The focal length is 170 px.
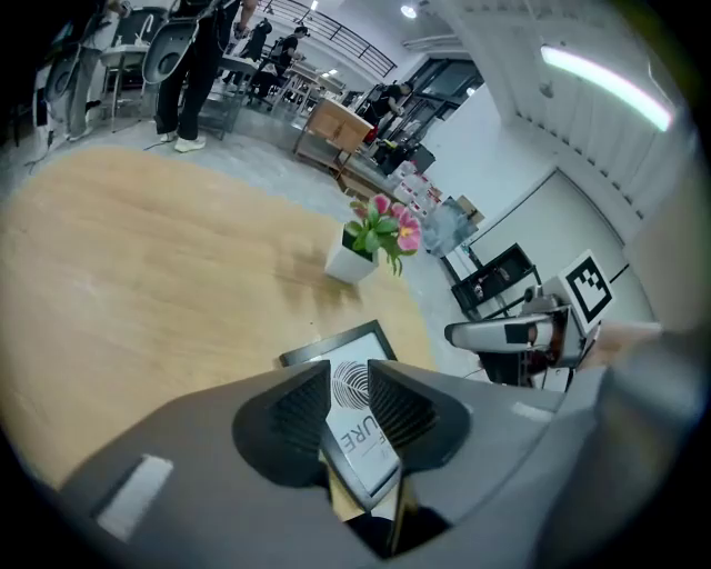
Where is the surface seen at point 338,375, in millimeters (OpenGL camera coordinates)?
(-15, -109, -179)

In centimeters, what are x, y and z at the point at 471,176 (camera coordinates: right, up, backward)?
(215.5, 189.8, -232.0)

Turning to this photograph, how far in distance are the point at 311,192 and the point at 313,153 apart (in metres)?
0.81

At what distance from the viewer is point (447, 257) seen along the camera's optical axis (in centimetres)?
270.8

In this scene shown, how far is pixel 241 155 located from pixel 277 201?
151.9cm

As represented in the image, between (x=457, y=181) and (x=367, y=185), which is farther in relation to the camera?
(x=457, y=181)

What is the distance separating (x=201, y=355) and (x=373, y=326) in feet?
0.71

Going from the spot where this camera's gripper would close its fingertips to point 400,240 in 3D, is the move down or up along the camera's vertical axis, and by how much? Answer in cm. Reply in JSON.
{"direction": "up", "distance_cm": 10.2}

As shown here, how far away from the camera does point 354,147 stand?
159.1 cm

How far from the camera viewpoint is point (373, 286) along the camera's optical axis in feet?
1.07

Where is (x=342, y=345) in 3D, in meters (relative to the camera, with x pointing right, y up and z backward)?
(-0.011, -0.080, -0.203)

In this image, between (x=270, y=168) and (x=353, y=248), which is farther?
(x=270, y=168)

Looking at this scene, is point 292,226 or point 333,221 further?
point 333,221

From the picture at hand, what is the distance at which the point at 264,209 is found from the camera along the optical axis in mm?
266

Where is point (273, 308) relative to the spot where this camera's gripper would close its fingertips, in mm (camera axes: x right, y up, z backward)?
(-99, 22, -76)

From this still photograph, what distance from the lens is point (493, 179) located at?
2029mm

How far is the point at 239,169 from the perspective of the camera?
996mm

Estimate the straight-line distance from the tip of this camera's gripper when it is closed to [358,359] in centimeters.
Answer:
10.7

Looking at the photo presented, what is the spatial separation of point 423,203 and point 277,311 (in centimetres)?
285.9

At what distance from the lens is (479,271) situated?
1.86m

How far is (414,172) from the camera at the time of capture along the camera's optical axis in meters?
2.46

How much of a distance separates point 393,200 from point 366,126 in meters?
1.21

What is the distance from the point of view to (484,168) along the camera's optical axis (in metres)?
2.12

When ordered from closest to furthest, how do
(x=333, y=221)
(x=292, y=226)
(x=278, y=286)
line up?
(x=278, y=286), (x=292, y=226), (x=333, y=221)

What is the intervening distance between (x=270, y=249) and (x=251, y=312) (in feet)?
0.34

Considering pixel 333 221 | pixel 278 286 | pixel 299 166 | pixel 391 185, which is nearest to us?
pixel 278 286

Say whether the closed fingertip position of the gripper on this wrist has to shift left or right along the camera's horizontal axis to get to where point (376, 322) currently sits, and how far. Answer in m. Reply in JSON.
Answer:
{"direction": "right", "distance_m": 0.030}
